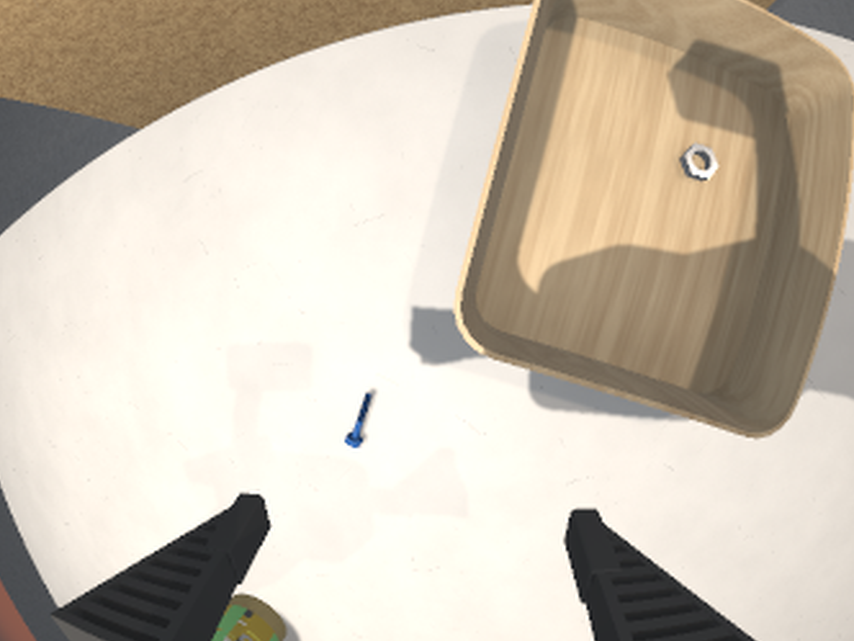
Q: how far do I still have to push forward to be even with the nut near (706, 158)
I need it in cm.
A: Close to 10.4 cm.
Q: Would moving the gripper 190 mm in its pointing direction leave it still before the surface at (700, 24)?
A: nope
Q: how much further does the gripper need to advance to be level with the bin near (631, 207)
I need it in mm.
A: 109 mm along the approach axis.
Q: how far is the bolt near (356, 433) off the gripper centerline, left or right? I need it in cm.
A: It comes to 4.2 cm left.
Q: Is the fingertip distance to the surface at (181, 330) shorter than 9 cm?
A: nope
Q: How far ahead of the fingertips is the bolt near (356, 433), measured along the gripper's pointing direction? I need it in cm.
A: 10.7 cm from the fingertips.
